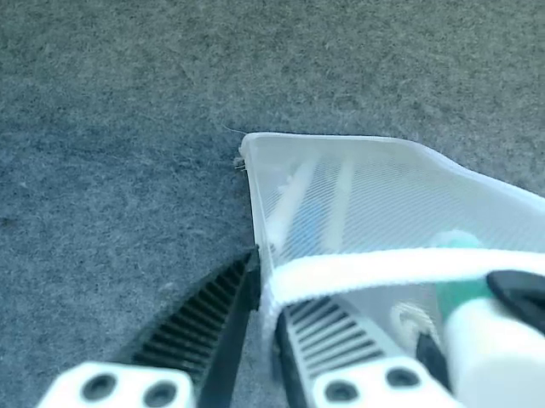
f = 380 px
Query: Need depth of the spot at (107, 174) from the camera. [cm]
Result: 28
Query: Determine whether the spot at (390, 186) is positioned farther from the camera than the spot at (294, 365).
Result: yes
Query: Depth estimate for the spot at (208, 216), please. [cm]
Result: 28
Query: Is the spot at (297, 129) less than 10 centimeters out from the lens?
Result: no
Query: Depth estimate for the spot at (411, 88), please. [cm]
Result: 30
